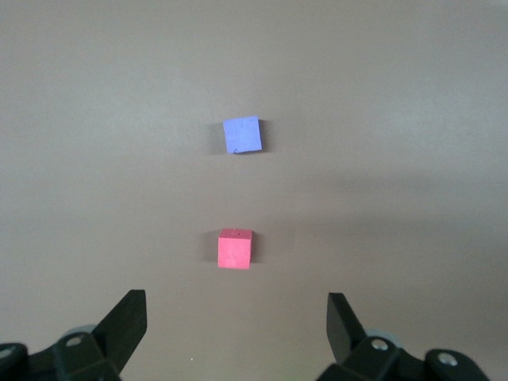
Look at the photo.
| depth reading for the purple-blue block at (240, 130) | 53.9 centimeters |
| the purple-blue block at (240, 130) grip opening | 5.8 centimeters |
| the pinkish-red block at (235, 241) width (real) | 6.0 centimeters |
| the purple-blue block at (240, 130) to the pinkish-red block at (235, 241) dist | 20.3 centimeters |
